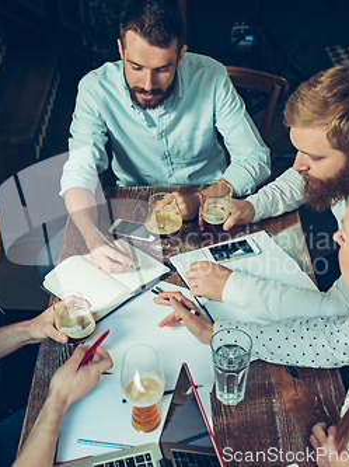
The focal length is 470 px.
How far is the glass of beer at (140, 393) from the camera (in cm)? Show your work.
Endpoints: (142, 344), (142, 432)
Physical size ≈ 18.6 cm
Size in the image = 432 - 344 = 88 px
Depth = focal length × physical size / size in the image = 470 × 18.6 / 88 = 99.3 cm
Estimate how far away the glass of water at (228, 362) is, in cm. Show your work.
Endpoints: (231, 328), (231, 405)
Physical size ≈ 17.1 cm
Size in the image = 405 - 328 = 77 px
Depth = focal length × physical size / size in the image = 470 × 17.1 / 77 = 104.4 cm
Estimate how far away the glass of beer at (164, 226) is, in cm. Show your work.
Endpoints: (172, 193), (164, 259)
Physical size ≈ 21.6 cm
Size in the image = √((172 - 164)² + (259 - 193)²) = 66 px
Depth = focal length × physical size / size in the image = 470 × 21.6 / 66 = 153.8 cm
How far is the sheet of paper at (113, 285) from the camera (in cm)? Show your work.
Endpoints: (43, 284), (169, 269)
Physical size ≈ 36.5 cm
Size in the image = √((169 - 43)² + (284 - 269)²) = 127 px
Depth = focal length × physical size / size in the image = 470 × 36.5 / 127 = 135.1 cm
